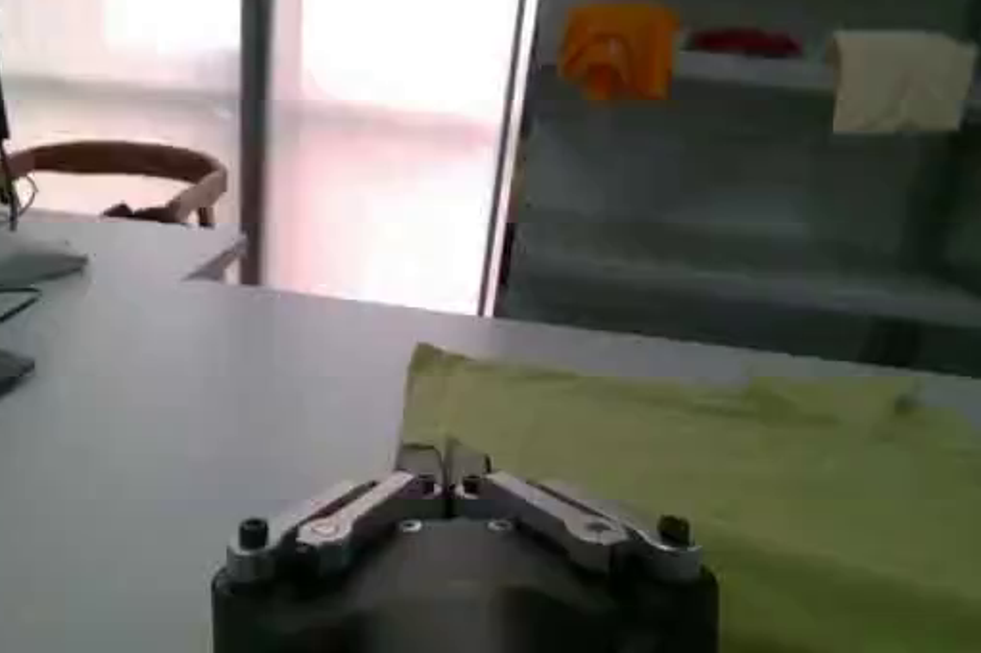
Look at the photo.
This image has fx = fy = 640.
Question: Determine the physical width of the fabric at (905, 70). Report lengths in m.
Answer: 0.197 meters

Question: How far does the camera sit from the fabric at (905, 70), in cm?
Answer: 99.2 centimeters

